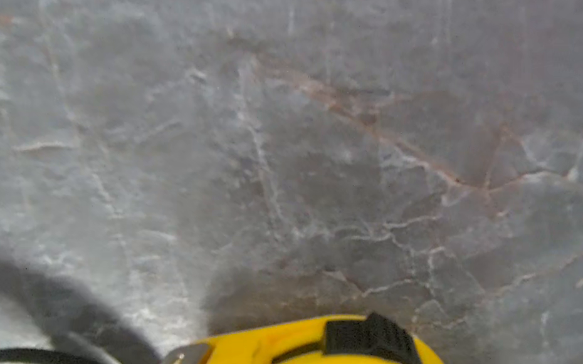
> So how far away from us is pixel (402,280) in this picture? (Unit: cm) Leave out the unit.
8
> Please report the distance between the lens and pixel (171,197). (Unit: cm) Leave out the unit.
9
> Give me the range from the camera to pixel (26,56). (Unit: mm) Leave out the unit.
87
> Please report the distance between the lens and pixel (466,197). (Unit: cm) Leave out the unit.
8
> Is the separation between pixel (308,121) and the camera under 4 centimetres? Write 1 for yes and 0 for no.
0
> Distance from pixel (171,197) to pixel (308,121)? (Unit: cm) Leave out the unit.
3
